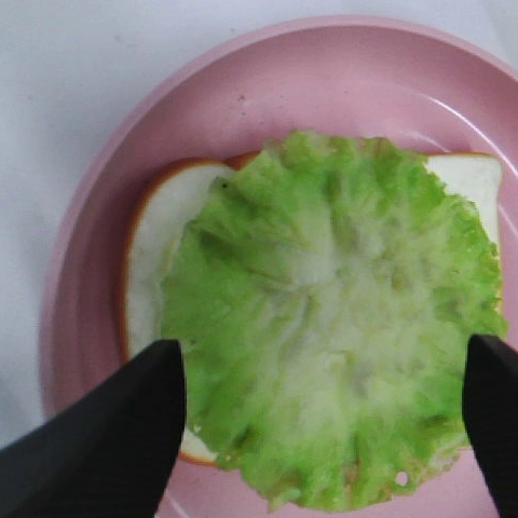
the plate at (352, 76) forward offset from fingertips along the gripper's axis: 9.7 centimeters
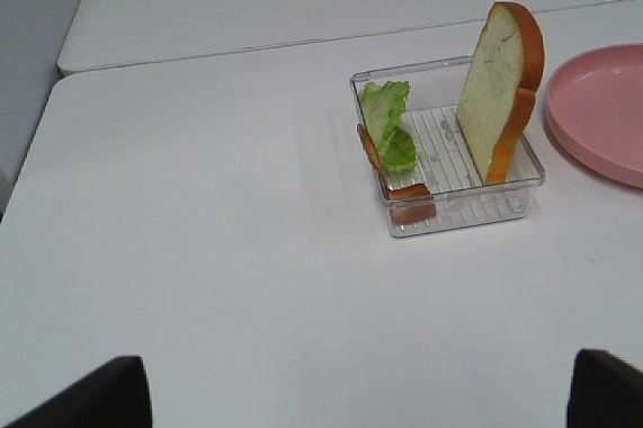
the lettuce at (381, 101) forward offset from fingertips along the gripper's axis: 43.1 centimeters
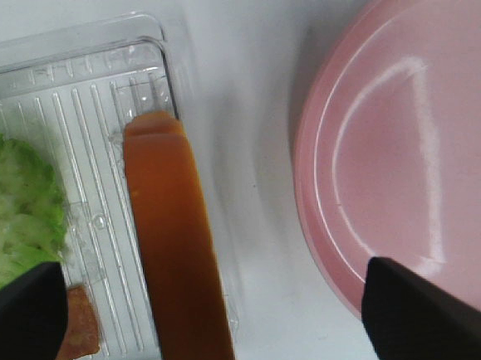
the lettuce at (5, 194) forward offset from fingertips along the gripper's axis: 11.0 centimeters
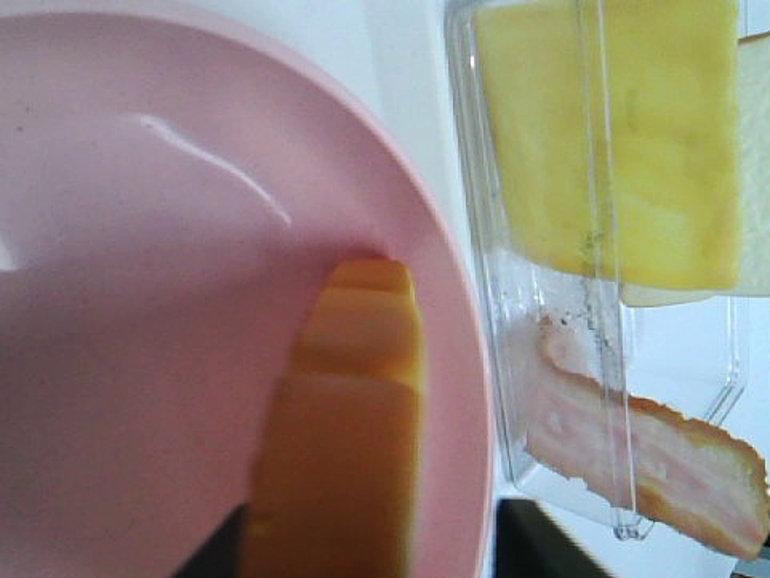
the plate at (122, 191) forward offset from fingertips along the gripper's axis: 5.7 centimeters
